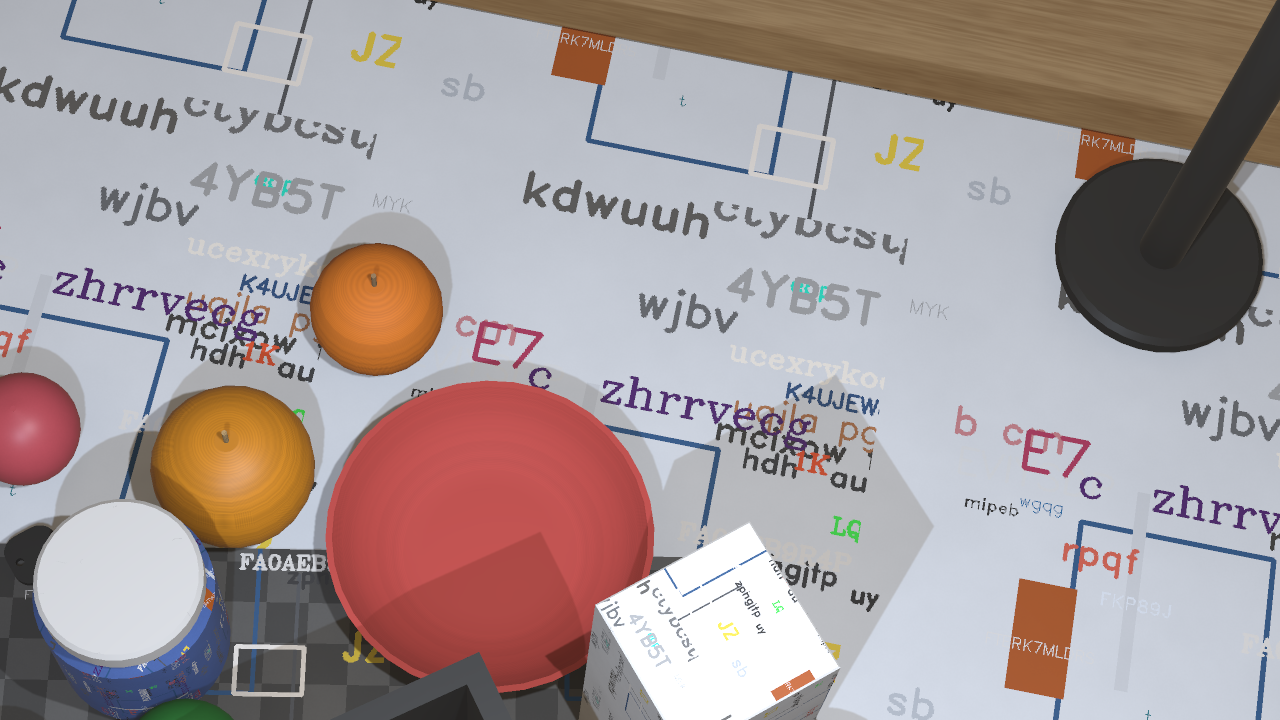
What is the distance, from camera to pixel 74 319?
1.26 meters

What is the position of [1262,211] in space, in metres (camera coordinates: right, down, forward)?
(0.321, -0.077, 1.318)

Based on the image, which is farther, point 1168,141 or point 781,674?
point 1168,141

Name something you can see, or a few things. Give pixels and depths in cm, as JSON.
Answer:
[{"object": "bowl", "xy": [487, 531], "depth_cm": 122.3}, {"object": "ball", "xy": [35, 428], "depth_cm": 118.2}]

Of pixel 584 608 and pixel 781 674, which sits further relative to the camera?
pixel 584 608

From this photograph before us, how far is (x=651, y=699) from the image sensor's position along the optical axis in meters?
1.00

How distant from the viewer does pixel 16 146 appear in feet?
4.24

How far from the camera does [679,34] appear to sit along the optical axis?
2.10 m

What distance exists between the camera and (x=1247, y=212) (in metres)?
1.30

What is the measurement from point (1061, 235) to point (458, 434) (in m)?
0.32

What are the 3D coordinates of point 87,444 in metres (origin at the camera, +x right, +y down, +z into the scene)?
(-0.267, 0.041, 1.233)

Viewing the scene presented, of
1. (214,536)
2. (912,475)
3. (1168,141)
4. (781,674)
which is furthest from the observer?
(1168,141)

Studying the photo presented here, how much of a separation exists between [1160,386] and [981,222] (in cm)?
12.3

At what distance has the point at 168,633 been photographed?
1.10m

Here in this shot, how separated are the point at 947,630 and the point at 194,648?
358 millimetres

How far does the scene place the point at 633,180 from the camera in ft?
4.28

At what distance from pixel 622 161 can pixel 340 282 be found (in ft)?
0.58

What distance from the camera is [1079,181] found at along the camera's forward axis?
131.8 centimetres
